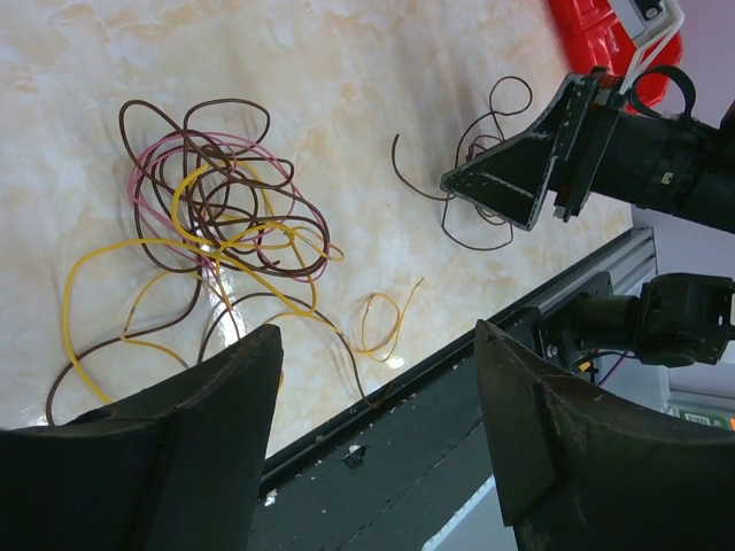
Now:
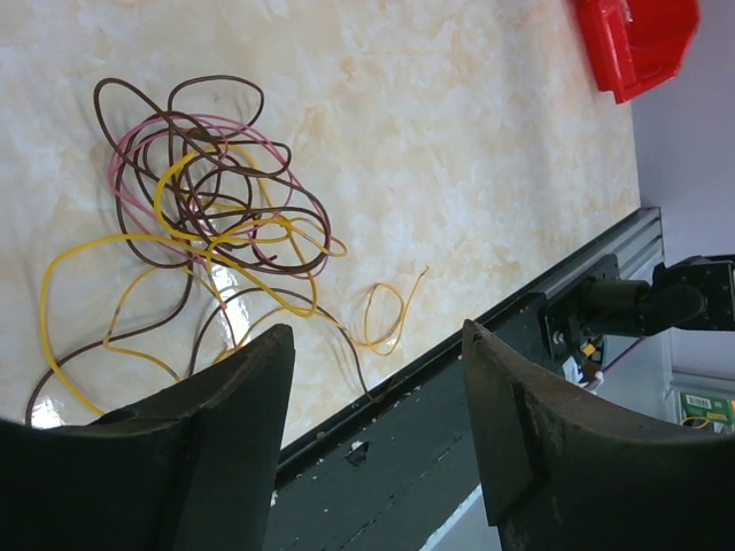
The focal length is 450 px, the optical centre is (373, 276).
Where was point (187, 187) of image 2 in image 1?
[199, 198]
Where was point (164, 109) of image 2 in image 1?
[181, 127]
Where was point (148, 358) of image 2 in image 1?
[161, 356]
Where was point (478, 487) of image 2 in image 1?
[474, 495]
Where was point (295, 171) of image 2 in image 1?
[298, 185]
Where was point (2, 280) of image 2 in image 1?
[31, 279]
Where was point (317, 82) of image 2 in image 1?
[319, 105]
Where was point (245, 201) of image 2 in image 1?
[251, 212]
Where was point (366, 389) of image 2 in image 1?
[364, 395]
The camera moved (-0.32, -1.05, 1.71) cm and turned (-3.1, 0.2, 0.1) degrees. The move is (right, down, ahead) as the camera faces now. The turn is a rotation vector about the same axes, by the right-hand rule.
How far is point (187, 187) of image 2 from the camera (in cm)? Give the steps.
Match in image 1: (199, 198)
Lens distortion: small
Corrected for the turn = (199, 198) rotated by (3.1, -0.2, -0.1) degrees = (195, 173)
Shift in y = 173 - 187 = -14 px
Pixels from centre = 173 - 276 = -103 px
Depth = (focal length * move down - pixels from centre * move ahead) / shift = (450 * (-1.05) - (-103) * 1.71) / (-14) = (-472.5 - (-176.13)) / (-14) = -296.37 / (-14) = 21.2 cm
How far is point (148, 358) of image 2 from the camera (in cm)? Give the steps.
Match in image 1: (161, 356)
Lens distortion: small
Corrected for the turn = (161, 356) rotated by (3.1, -0.2, -0.1) degrees = (161, 332)
Shift in y = 332 - 358 = -26 px
Pixels from centre = 332 - 276 = 56 px
Depth = (focal length * move down - pixels from centre * move ahead) / shift = (450 * (-1.05) - 56 * 1.71) / (-26) = (-472.5 - 95.76) / (-26) = -568.26 / (-26) = 21.9 cm
